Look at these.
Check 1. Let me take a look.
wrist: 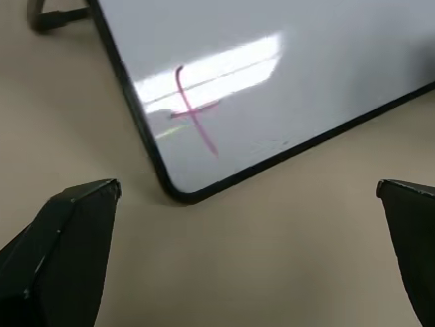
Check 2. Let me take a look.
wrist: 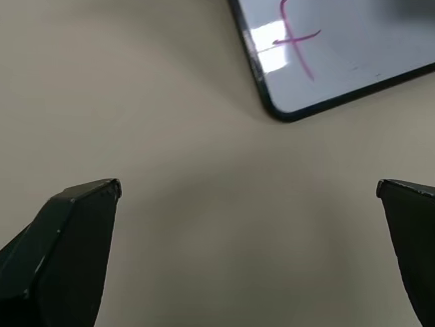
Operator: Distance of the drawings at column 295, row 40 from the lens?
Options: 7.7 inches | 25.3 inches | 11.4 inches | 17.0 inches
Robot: 7.7 inches
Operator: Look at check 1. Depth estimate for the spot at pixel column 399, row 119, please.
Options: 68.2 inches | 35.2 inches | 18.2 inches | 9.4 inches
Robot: 9.4 inches
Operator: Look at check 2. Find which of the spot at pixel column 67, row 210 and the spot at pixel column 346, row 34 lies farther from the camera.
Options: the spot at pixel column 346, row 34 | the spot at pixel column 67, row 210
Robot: the spot at pixel column 346, row 34
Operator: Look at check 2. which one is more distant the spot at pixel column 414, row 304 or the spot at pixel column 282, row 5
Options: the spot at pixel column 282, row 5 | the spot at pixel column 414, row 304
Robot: the spot at pixel column 282, row 5
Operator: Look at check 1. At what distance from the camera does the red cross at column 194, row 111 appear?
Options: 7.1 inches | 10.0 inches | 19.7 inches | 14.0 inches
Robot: 7.1 inches
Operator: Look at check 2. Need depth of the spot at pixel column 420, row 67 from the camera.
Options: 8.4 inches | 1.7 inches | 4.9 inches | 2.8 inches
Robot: 8.4 inches
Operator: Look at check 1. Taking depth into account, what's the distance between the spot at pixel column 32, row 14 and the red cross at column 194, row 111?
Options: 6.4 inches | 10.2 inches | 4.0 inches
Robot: 4.0 inches
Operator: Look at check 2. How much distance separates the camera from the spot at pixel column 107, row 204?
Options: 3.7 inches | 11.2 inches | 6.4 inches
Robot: 3.7 inches
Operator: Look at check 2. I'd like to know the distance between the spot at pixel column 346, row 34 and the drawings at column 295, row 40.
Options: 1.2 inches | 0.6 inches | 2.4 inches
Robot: 1.2 inches
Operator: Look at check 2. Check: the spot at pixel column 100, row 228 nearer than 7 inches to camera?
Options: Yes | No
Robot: Yes
